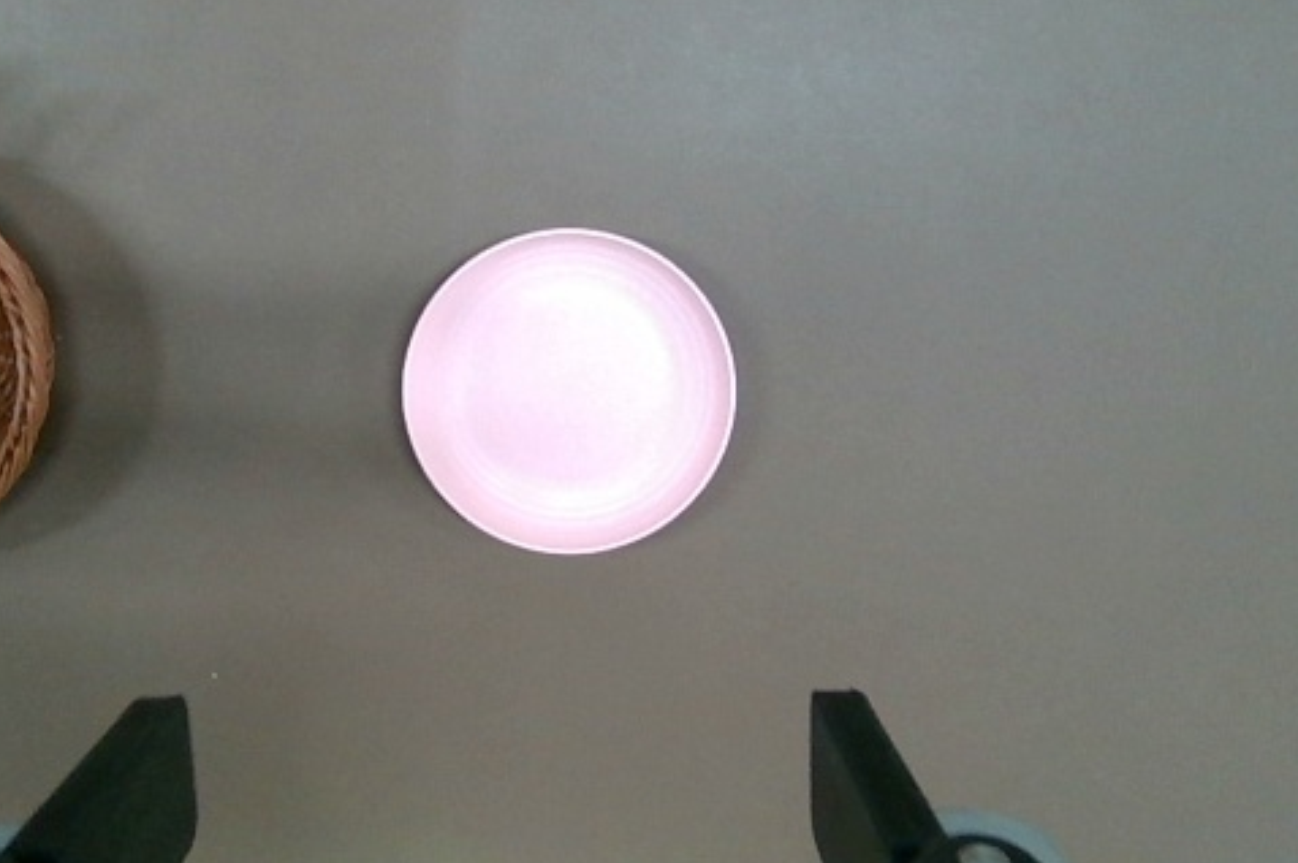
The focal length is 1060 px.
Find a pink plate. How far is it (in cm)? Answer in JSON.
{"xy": [568, 392], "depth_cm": 63.8}
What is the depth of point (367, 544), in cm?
66.4
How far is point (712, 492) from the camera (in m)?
0.654
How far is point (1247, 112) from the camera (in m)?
0.611
